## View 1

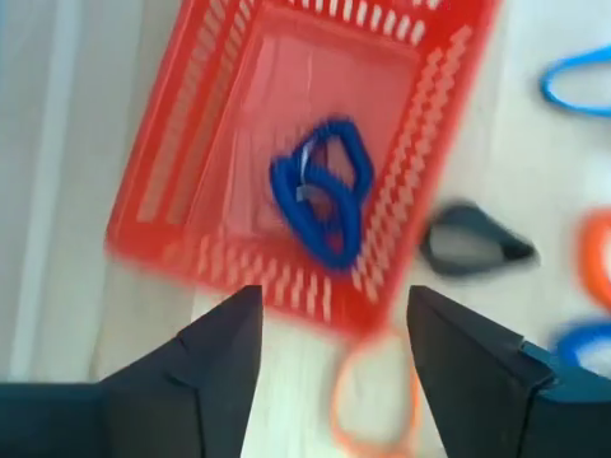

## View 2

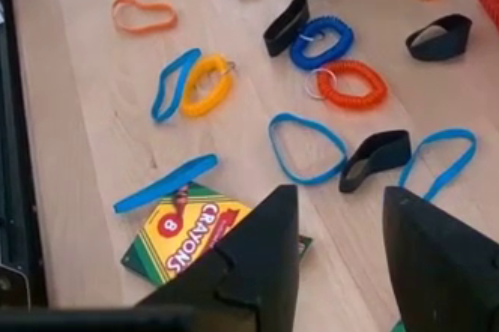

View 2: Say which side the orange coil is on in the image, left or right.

right

